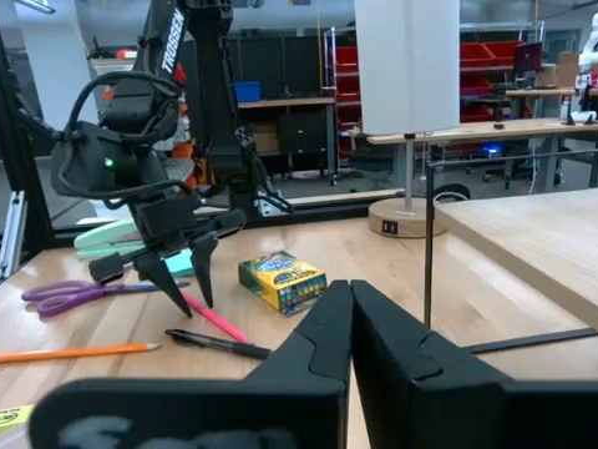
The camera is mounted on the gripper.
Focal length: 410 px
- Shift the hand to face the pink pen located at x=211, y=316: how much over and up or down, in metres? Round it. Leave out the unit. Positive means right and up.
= (-0.12, -0.20)
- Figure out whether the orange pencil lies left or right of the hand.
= left
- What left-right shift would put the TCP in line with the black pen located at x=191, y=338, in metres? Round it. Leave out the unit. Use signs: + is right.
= -0.13
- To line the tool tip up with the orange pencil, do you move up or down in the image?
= down
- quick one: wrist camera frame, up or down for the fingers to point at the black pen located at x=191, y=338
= down
